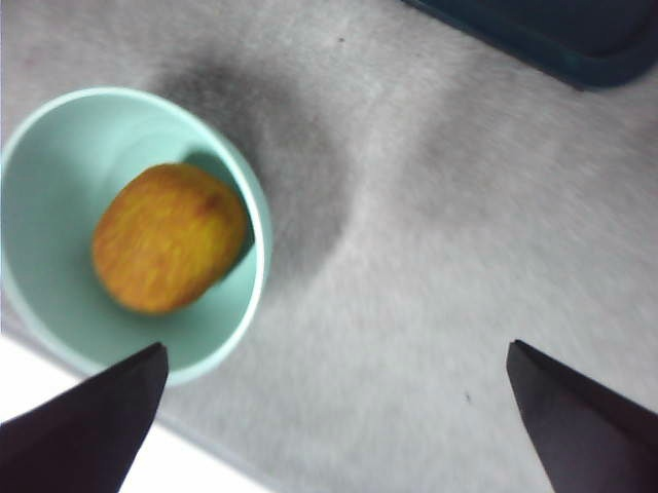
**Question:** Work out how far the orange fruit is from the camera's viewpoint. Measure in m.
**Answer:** 0.194 metres.

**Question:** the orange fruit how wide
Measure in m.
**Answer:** 0.071 metres wide.

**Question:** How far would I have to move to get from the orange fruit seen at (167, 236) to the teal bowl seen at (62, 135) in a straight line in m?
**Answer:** roughly 0.060 metres

